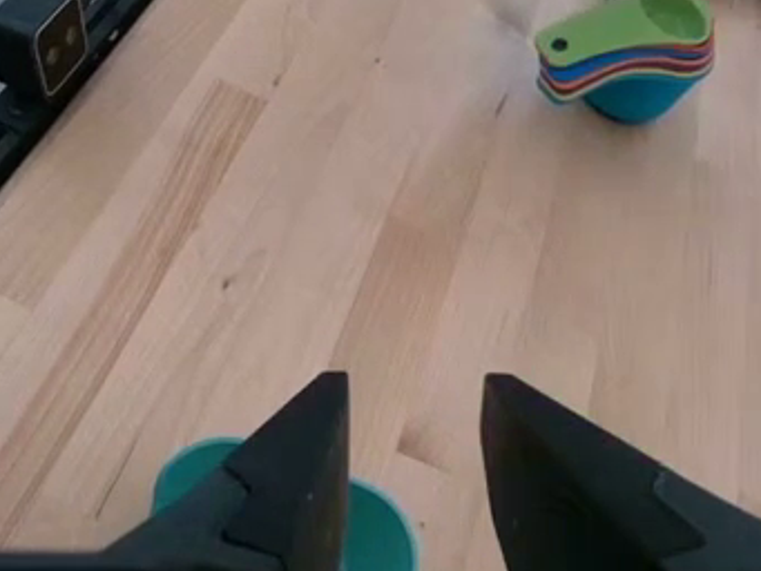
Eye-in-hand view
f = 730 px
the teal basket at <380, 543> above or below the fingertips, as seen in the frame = below
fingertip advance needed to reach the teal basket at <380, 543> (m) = 0.140
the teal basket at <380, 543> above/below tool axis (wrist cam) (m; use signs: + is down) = 0.151
